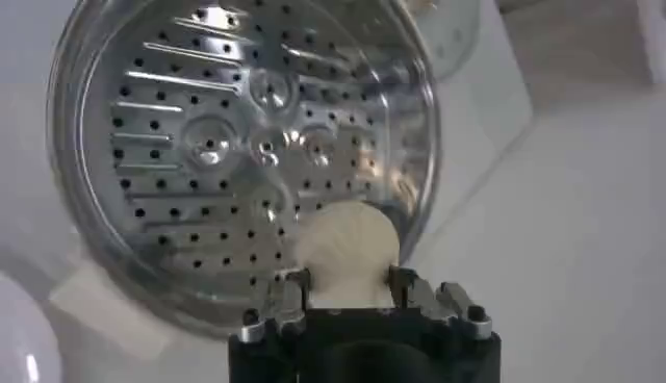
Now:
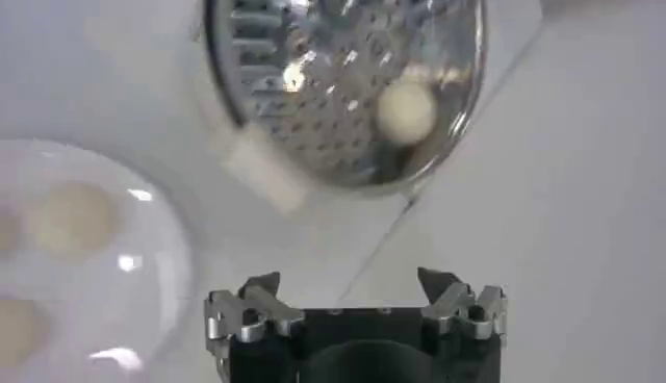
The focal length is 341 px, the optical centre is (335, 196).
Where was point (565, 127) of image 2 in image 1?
[550, 240]
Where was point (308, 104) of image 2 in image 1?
[214, 209]
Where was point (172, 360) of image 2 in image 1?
out of view
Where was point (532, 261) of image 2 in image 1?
out of view
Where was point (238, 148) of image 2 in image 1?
[75, 277]
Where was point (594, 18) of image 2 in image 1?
[584, 119]
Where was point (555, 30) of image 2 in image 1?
[544, 126]
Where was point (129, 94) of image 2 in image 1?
[22, 171]
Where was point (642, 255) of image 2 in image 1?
out of view
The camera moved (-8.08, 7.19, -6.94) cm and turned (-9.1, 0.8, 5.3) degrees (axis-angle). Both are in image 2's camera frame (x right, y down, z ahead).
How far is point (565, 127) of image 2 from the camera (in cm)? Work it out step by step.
Same point in image 1: (550, 240)
Lens distortion: small
With the camera's turn undone = (550, 240) rotated by (9.1, -0.8, -5.3) degrees = (543, 166)
Shift in y = 166 - 127 = 39 px
Pixels from centre = 166 - 196 = -30 px
Depth = (focal length * move down - pixels from centre * move ahead) / shift = (341 * 7.19 - (-30) * (-6.94)) / 39 = (2451.79 - 208.2) / 39 = 2243.59 / 39 = 57.5 cm
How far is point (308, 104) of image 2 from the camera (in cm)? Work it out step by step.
Same point in image 1: (214, 209)
Lens distortion: small
With the camera's turn undone = (214, 209) rotated by (9.1, -0.8, -5.3) degrees = (207, 166)
Shift in x = 207 - 308 = -101 px
Pixels from centre = 207 - 335 = -128 px
Depth = (focal length * move right - pixels from centre * move ahead) / shift = (341 * (-8.08) - (-128) * (-6.94)) / (-101) = (-2755.28 - 888.32) / (-101) = -3643.6 / (-101) = 36.1 cm
